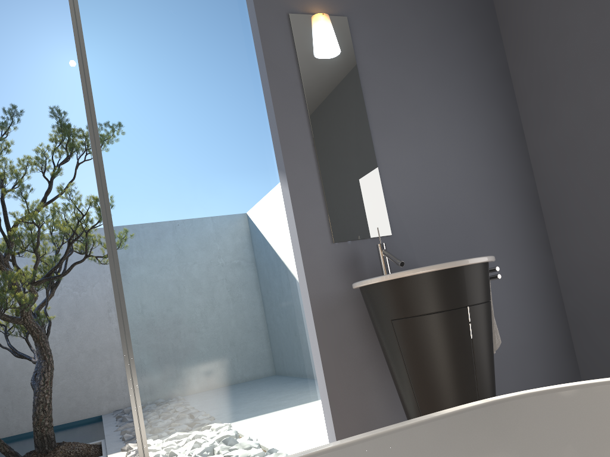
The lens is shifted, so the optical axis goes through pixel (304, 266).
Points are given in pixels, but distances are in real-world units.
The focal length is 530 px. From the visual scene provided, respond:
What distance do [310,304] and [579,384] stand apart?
5.53ft

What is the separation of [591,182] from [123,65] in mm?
2588

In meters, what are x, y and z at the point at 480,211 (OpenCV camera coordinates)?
(1.04, -0.33, 3.13)

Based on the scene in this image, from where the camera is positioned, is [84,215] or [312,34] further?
[84,215]

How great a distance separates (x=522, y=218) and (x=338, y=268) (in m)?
1.31

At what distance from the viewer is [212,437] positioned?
247cm

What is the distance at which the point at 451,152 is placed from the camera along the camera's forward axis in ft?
10.2

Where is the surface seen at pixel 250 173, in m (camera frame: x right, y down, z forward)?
(-0.28, -0.49, 2.75)

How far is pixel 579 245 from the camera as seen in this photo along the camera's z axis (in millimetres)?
3101

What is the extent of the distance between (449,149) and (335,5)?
3.44 ft

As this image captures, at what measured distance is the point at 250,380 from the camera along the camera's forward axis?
2.58 m

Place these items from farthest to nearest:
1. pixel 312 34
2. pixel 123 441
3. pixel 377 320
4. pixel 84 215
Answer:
pixel 123 441 > pixel 84 215 > pixel 312 34 > pixel 377 320

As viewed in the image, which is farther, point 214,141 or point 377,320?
point 214,141

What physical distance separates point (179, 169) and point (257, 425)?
4.31 ft

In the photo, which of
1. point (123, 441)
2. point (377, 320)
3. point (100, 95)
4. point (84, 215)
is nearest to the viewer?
point (377, 320)

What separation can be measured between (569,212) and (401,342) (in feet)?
5.30

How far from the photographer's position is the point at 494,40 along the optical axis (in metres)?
3.38

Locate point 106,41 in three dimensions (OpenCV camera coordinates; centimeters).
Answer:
(-97, -110, 257)

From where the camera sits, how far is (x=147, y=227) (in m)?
2.51

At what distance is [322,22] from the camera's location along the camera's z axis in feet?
9.36

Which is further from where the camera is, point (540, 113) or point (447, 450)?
point (540, 113)

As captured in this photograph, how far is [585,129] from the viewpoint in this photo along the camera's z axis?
2.96m

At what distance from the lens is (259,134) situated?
280cm
